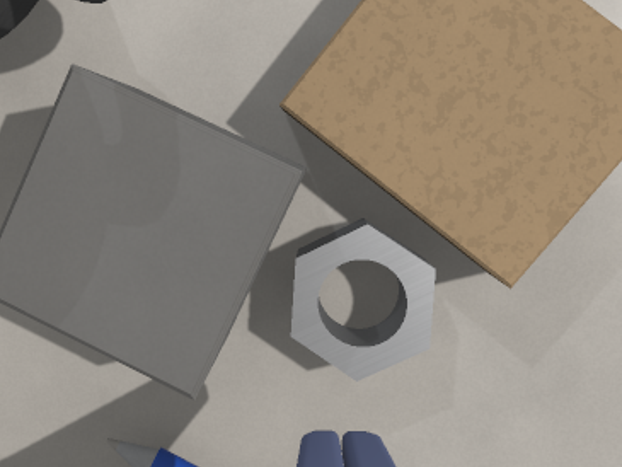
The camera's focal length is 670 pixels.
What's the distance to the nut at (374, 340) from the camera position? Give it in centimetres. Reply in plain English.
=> The distance from the camera to the nut at (374, 340) is 16.5 centimeters.
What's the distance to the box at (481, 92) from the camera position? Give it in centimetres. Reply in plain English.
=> The distance from the camera to the box at (481, 92) is 14.9 centimeters.
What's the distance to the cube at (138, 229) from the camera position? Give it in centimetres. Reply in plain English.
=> The distance from the camera to the cube at (138, 229) is 12.6 centimeters.
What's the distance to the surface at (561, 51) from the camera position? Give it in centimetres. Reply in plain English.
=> The distance from the camera to the surface at (561, 51) is 14.8 centimeters.
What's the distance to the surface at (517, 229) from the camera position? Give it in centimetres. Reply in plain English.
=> The distance from the camera to the surface at (517, 229) is 15.2 centimeters.
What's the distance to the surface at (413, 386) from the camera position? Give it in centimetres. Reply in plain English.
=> The distance from the camera to the surface at (413, 386) is 17.9 centimeters.
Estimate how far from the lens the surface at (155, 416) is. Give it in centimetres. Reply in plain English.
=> The camera depth at the surface at (155, 416) is 18.1 centimeters.
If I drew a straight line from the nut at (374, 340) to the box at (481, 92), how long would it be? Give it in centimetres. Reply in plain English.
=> The nut at (374, 340) and the box at (481, 92) are 6.2 centimeters apart.
